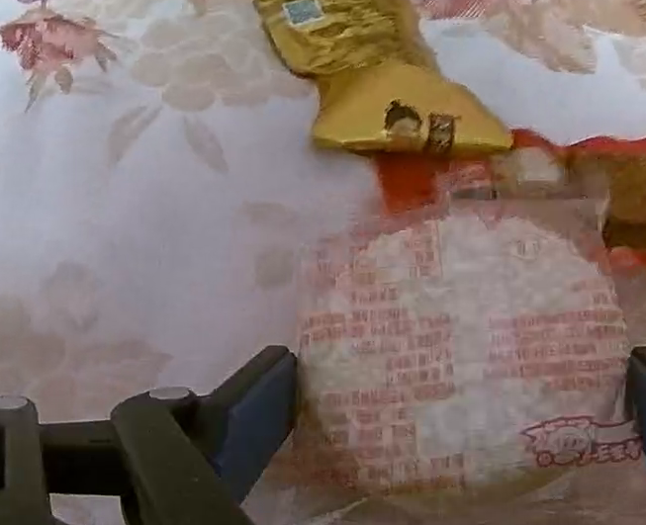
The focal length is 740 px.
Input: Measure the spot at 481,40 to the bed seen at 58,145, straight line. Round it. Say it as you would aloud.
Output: Six inches.
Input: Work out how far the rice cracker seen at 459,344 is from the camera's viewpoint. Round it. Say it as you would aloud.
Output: Five inches.
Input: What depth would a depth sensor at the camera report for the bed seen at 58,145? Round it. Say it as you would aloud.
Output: Nine inches.
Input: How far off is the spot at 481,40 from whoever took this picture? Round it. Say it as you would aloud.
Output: Eleven inches.
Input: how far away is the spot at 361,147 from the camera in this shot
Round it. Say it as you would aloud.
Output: Nine inches.
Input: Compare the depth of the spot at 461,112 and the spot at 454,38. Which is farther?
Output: The spot at 454,38.
